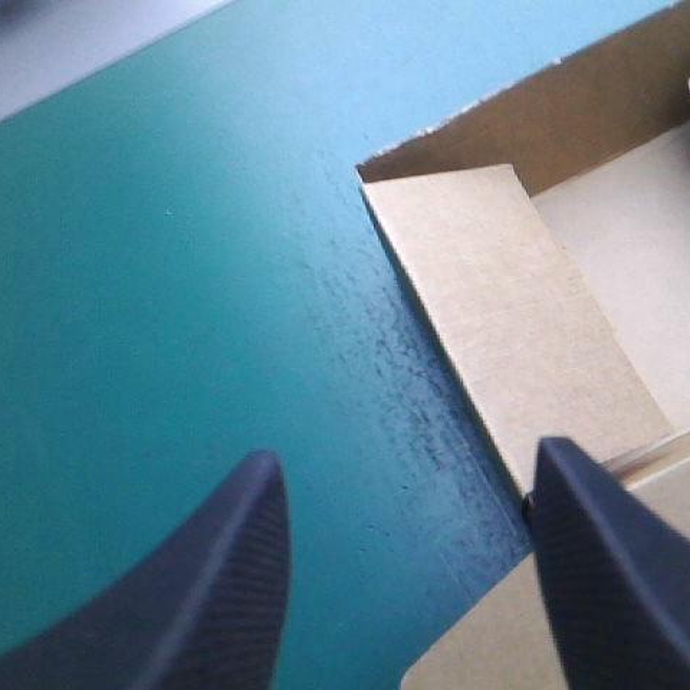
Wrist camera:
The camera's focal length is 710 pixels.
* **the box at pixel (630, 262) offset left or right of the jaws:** Right 146 millimeters
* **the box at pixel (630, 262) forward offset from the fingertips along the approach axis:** 326 millimeters
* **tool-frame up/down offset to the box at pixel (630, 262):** Down 59 millimeters
